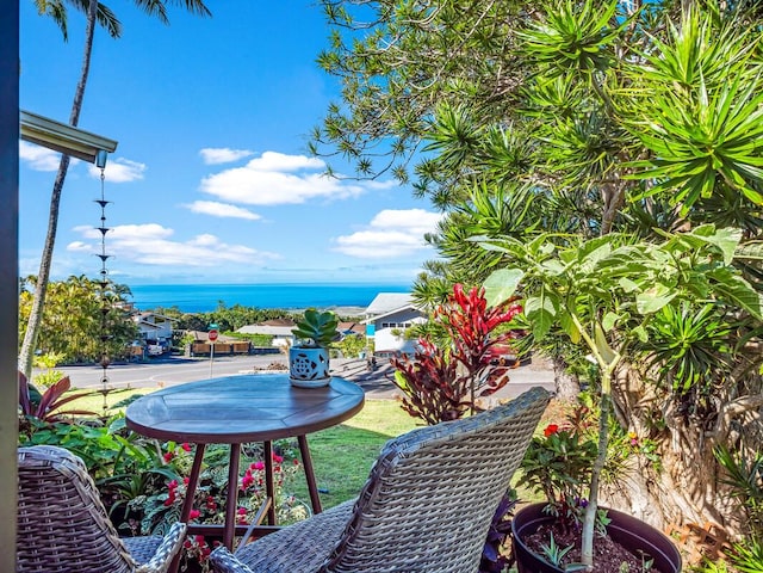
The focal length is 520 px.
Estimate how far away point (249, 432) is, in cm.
270.5
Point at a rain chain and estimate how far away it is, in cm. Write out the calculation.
Pixel: (103, 282)
Endpoints: (103, 151), (105, 413)
Apparent span = sqrt((105 - 103)**2 + (413 - 151)**2) = 262 px
Actual span ~ 250.0 cm
Distance = focal length * actual span / apparent span = 520 * 250.0 / 262 = 496.2 cm
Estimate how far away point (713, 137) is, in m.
2.33
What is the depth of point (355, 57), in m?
3.53
